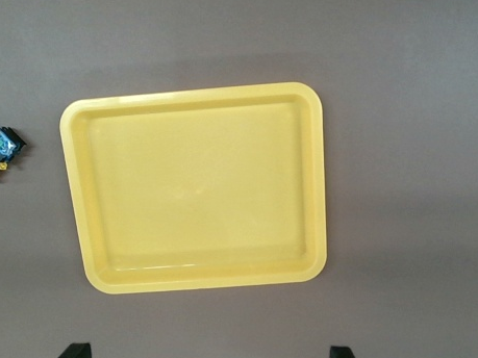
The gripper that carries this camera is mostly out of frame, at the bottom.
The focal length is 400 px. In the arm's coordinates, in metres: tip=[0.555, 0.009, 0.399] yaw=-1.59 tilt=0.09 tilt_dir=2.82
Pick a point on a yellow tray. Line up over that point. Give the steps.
Yellow tray: at (198, 187)
Going straight down, the gripper lands at: (239, 194)
Gap right in the picture ≈ -0.056 m
Gap up in the picture ≈ 0.009 m
Picture right, in the arm's axes = (cos(yaw), sin(yaw)) = (cos(-1.59), sin(-1.59)) = (-0.019, -1.000)
Picture up, in the arm's axes = (-sin(yaw), cos(yaw)) = (1.000, -0.019)
Move = gap right · picture right + gap up · picture up = -0.056 · (-0.019, -1.000) + 0.009 · (1.000, -0.019) = (0.010, 0.056) m
Target = tip + move = (0.555, 0.009) + (0.010, 0.056) = (0.565, 0.065) m
Length of the move = √(0.010² + 0.056²) = 0.057 m
Already lined up (within 0.02 m)? 0.057 ≥ 0.02, so no
